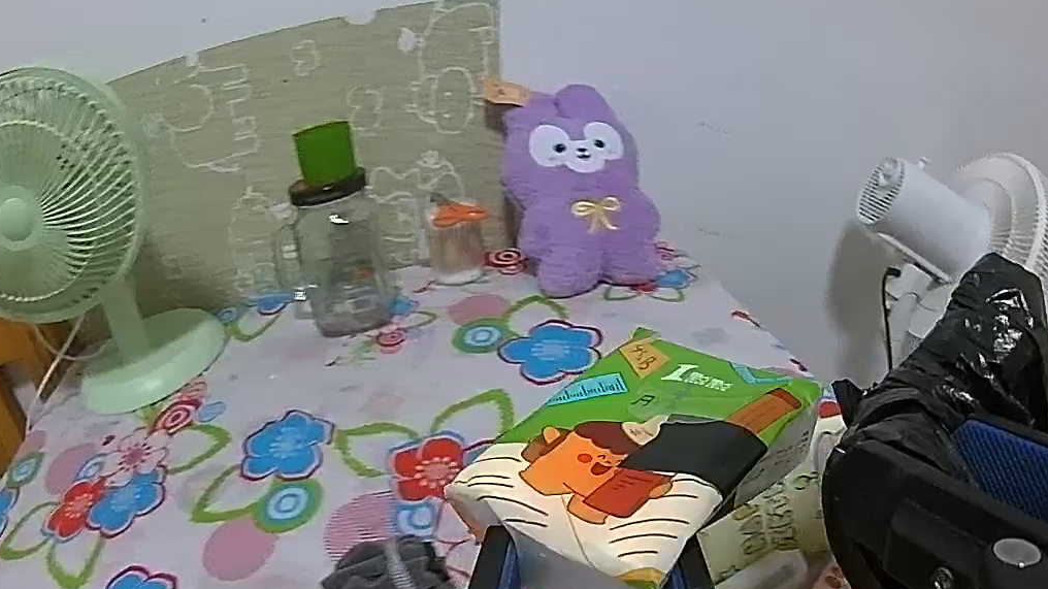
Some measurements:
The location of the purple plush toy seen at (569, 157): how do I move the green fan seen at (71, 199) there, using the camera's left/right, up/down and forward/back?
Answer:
right: 363 mm, then up: 76 mm, then forward: 231 mm
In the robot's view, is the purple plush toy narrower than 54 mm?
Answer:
no
